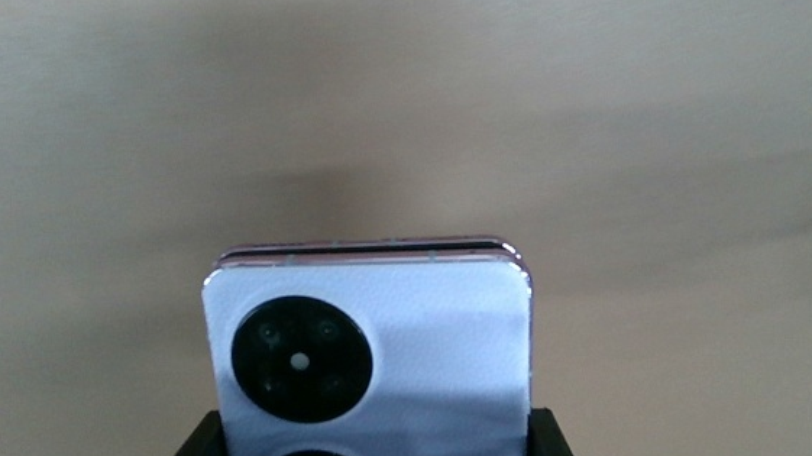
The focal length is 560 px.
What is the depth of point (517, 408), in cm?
13.2
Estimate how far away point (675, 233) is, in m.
0.257
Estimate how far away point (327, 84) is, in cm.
23.1
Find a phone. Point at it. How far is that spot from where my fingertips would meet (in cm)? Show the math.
Where the fingertips would meet: at (380, 424), depth ~ 16.4 cm
Phone: at (371, 362), depth ~ 12.7 cm
Ahead = object depth - fingertip depth = 12.7 - 16.4 = -3.7 cm
Right of the fingertips ~ 0.0 cm
Down from the fingertips ~ -2.8 cm
Straight-line distance = sqrt(ahead**2 + right**2 + down**2) = sqrt((-3.7)**2 + 0.0**2 + (-2.8)**2) = 4.6 cm
